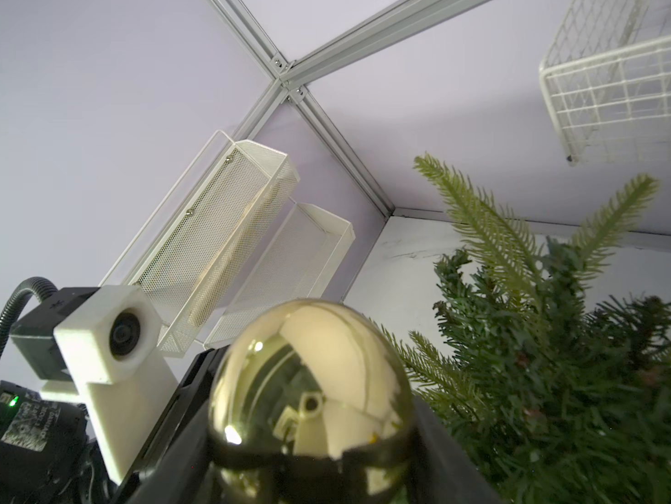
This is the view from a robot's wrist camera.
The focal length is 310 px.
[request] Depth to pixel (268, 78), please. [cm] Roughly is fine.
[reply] Pixel (268, 78) is at a depth of 58 centimetres.
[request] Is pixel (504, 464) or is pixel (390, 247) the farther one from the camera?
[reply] Of pixel (504, 464) and pixel (390, 247), the one farther from the camera is pixel (390, 247).
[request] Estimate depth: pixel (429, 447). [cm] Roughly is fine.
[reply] Along the camera's viewing axis, pixel (429, 447) is 7 centimetres out.
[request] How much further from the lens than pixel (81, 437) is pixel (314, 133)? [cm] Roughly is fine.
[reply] Depth-wise, pixel (314, 133) exceeds pixel (81, 437) by 48 centimetres.
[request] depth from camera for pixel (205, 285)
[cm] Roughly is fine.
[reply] Seen from the camera, pixel (205, 285) lies at a depth of 43 centimetres.
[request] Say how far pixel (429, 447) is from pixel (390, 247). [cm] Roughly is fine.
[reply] The distance separating pixel (429, 447) and pixel (390, 247) is roughly 68 centimetres.
